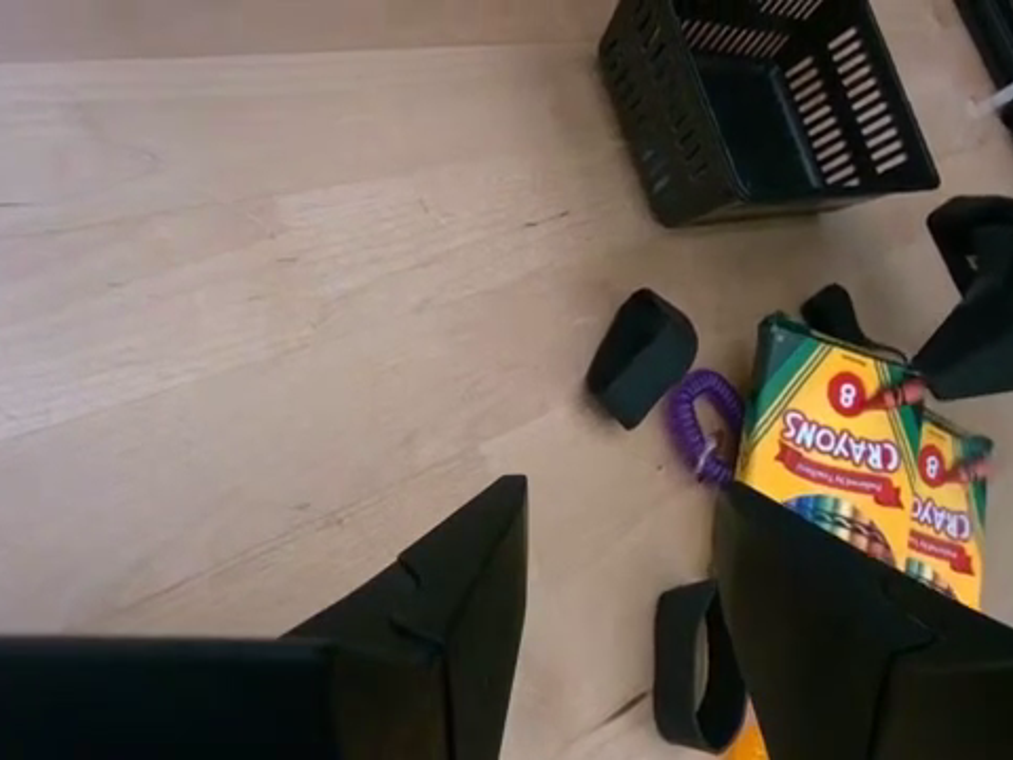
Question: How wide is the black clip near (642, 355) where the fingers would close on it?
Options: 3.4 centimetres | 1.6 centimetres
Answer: 3.4 centimetres

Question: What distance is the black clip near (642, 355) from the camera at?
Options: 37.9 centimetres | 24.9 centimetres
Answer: 24.9 centimetres

